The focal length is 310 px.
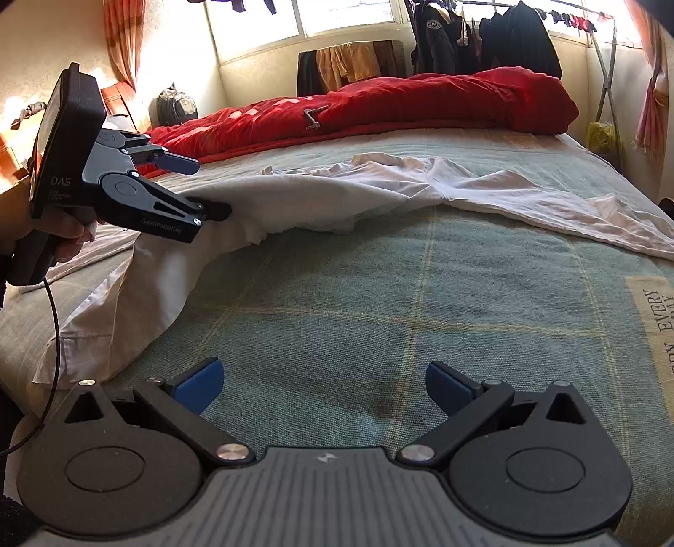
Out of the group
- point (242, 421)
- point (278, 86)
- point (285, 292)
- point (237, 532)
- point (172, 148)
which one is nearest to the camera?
point (237, 532)

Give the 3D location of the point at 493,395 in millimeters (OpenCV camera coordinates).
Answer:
(47, 30, 75)

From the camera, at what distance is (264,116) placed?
868 millimetres

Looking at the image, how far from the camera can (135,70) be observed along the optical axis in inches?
49.60

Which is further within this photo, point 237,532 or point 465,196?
point 465,196

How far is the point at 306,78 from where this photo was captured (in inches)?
64.59

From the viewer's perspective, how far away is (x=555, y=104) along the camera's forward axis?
54.5 cm

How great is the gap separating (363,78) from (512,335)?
1.831 m

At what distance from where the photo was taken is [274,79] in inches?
86.67

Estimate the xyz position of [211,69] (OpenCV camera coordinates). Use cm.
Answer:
(-100.5, -192.1, 212.2)

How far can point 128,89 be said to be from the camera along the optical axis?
50.92 inches

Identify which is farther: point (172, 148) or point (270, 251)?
point (172, 148)

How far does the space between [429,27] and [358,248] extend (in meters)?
1.511

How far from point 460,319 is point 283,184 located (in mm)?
189

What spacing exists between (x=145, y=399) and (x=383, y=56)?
6.633ft

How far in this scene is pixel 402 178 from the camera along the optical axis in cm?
41.3

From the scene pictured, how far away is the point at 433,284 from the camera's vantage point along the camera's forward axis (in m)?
0.245
